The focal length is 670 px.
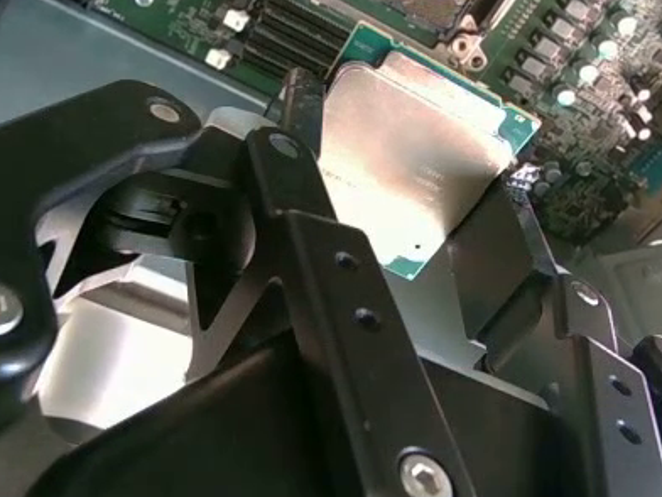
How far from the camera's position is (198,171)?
10.4 centimetres

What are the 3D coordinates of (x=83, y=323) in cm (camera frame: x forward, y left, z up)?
(40.4, 14.7, -4.4)

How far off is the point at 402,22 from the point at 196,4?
0.304 feet

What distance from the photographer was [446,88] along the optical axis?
0.449 feet

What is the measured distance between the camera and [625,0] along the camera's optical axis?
0.282 meters

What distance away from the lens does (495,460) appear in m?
0.079

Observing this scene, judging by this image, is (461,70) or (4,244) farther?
(461,70)

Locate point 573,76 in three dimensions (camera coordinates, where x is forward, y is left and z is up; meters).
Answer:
(0.305, -0.114, 0.081)

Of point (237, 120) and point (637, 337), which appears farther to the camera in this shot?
point (637, 337)

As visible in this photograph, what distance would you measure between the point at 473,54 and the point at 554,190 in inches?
3.59

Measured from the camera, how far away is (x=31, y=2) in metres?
0.282

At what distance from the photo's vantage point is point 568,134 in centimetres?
32.5

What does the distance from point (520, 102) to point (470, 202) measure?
0.601 feet

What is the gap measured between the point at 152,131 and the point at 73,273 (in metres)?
0.024

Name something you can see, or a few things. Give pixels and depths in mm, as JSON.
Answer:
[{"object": "cpu", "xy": [411, 149], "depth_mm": 144}]

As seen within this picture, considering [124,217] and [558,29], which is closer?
[124,217]

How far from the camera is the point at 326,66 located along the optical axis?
1.006 ft

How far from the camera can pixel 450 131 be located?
141mm
